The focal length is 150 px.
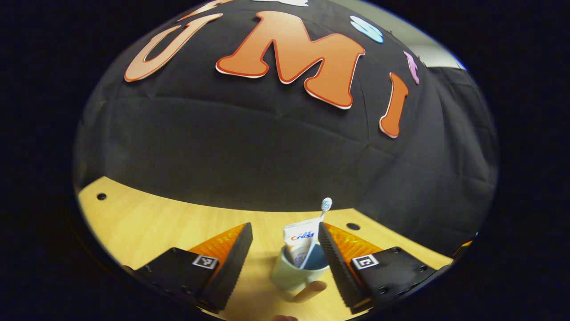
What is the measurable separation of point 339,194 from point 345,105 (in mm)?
344

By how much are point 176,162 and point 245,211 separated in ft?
0.83

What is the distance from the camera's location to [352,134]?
39.7 centimetres

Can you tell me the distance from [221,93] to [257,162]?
211 mm

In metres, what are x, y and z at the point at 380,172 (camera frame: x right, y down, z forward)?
(0.407, 0.040, 0.506)

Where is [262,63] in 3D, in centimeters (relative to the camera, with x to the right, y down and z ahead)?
(-4.9, -26.1, 24.8)

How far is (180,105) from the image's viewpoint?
240mm

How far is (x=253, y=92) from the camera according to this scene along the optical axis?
0.921ft

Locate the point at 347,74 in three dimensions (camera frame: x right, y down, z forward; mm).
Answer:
(185, -296, 307)

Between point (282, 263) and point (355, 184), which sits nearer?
point (282, 263)

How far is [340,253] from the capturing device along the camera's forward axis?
0.260ft

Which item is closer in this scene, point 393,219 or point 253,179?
point 253,179

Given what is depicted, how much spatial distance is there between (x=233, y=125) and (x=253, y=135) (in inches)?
2.20

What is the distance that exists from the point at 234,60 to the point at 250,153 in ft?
0.87

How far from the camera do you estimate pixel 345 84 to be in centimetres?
32.1

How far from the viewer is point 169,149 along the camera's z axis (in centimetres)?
27.3

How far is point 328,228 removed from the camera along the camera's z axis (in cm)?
12.4

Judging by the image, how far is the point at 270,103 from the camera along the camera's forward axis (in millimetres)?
304

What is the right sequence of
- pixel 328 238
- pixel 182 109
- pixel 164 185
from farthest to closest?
pixel 164 185
pixel 182 109
pixel 328 238

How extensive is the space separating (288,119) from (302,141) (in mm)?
75

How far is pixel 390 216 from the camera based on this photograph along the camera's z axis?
590mm

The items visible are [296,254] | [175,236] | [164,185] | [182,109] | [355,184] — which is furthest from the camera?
[355,184]

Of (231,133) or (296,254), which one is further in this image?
(231,133)
